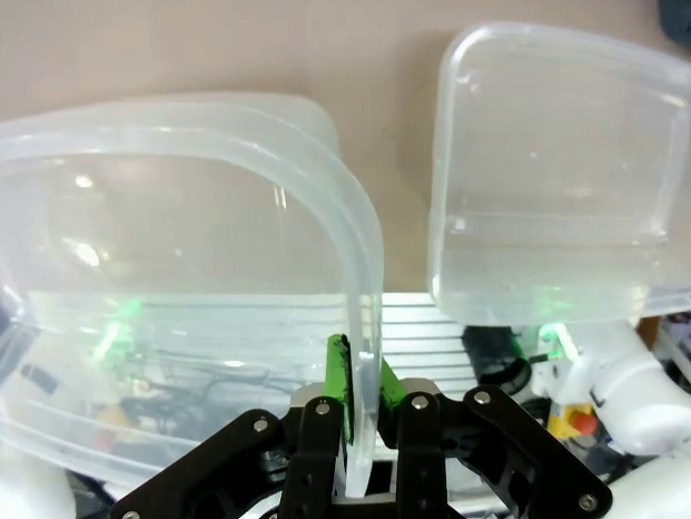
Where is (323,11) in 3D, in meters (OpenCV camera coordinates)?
(-0.017, -0.186, 0.264)

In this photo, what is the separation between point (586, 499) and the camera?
0.07 meters

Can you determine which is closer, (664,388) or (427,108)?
(427,108)

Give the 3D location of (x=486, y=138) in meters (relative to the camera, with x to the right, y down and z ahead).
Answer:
(0.117, -0.100, 0.310)

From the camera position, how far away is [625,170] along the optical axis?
1.040 ft

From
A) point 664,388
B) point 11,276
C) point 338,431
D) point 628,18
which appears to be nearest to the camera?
point 338,431

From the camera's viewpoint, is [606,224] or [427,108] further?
[606,224]

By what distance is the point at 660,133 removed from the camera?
0.971ft

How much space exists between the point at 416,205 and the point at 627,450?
0.41m

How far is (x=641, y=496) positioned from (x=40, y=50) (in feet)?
2.35

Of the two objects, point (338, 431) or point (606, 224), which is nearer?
point (338, 431)

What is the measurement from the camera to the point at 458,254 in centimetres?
36.1

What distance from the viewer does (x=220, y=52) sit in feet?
0.91

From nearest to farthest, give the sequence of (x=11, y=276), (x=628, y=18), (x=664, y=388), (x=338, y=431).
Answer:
(x=338, y=431)
(x=628, y=18)
(x=11, y=276)
(x=664, y=388)

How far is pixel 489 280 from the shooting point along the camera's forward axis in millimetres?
374

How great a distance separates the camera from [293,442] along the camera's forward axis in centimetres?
9.8

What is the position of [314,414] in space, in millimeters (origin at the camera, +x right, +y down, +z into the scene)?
(-8, 41, 101)

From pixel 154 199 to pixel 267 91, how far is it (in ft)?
0.41

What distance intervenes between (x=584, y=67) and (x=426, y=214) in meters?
0.20

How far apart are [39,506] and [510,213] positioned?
0.58 m

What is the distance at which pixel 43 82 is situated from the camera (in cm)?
27.5

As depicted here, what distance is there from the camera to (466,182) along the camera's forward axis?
0.33 metres

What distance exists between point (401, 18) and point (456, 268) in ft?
0.74
